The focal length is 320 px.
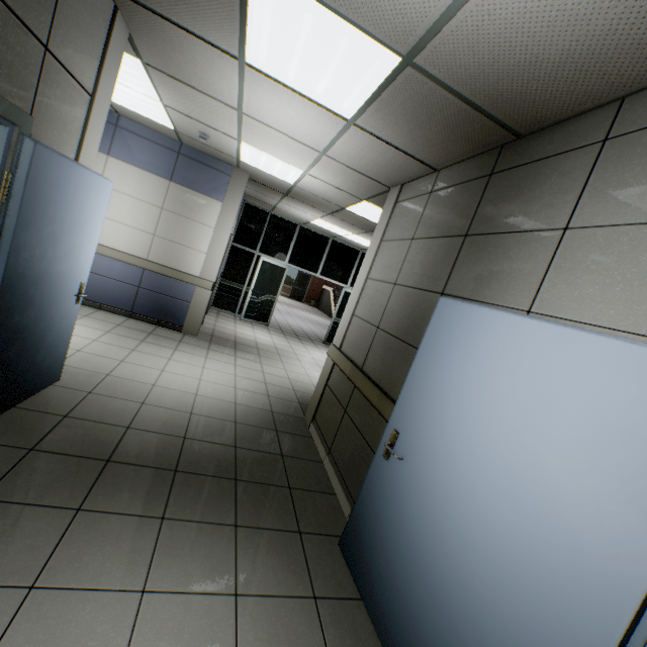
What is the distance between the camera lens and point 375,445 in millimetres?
2812

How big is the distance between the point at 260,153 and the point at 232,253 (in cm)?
511

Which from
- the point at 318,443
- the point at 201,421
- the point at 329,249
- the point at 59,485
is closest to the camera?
the point at 59,485

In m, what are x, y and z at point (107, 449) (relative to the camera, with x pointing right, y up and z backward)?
(-1.75, -1.02, -2.62)

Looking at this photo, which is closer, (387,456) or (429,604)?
(429,604)

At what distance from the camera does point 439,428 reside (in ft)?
6.35

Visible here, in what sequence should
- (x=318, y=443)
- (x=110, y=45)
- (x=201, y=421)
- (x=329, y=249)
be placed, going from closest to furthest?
1. (x=110, y=45)
2. (x=201, y=421)
3. (x=318, y=443)
4. (x=329, y=249)

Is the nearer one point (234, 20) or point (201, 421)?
point (234, 20)

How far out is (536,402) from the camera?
1.48m

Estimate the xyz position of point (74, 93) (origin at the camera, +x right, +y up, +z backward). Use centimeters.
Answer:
(-182, 168, -237)

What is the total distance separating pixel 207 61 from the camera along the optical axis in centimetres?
278

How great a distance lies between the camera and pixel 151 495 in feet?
7.65

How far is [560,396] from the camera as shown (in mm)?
1403

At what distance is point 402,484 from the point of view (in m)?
2.06

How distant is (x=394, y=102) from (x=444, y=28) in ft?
2.49

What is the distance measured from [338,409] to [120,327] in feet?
13.3

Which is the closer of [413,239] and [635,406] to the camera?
[635,406]

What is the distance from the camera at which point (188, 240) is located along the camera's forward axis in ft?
19.8

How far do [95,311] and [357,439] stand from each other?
522cm

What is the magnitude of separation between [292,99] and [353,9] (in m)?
1.26

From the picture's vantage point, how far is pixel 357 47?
2002 mm

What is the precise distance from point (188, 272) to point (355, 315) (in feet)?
12.3

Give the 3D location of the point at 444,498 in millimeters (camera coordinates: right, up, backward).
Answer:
(661, -959, -1770)
